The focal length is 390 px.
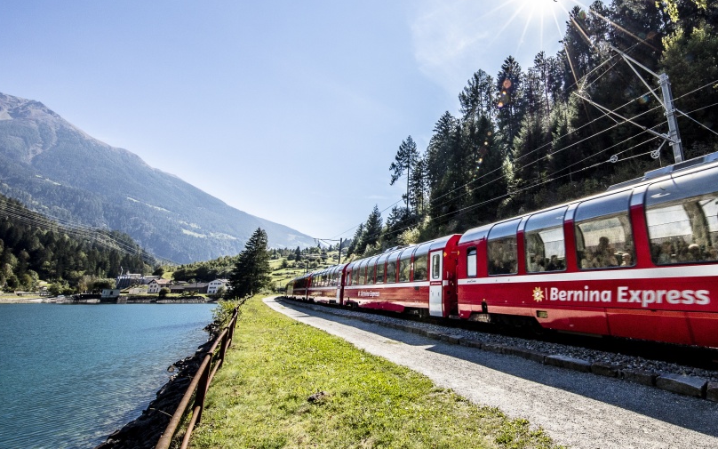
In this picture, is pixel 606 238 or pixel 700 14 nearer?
pixel 606 238

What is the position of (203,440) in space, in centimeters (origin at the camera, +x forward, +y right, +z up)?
(527, -189, -268)

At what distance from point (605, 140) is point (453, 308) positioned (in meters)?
25.0

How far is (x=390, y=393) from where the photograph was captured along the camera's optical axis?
5.94 m

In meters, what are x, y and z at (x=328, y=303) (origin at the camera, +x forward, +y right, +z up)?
(33.57, -2.35, -6.57)

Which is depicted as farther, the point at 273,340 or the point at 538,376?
the point at 273,340

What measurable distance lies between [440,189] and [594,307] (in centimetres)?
3910

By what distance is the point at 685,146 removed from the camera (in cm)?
2370

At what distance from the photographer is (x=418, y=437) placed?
14.0ft

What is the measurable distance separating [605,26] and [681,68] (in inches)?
877

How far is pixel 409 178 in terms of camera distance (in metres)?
67.4

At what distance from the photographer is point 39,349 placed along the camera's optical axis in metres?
26.3

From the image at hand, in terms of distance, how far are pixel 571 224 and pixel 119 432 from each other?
11.4 meters

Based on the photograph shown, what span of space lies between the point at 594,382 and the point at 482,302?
6.03 meters

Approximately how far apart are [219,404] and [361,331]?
809 cm

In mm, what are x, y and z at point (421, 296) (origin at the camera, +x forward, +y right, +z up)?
(16152, 2685, -2962)

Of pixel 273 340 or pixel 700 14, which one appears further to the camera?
pixel 700 14

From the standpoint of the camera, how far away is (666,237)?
253 inches

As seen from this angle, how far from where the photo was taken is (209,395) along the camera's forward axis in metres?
7.68

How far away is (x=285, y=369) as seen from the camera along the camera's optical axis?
28.6 ft

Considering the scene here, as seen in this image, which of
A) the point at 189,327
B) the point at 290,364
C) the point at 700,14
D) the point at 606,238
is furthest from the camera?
the point at 189,327

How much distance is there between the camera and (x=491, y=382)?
6292mm

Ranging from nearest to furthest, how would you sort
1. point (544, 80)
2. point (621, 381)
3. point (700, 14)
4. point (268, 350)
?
point (621, 381) < point (268, 350) < point (700, 14) < point (544, 80)
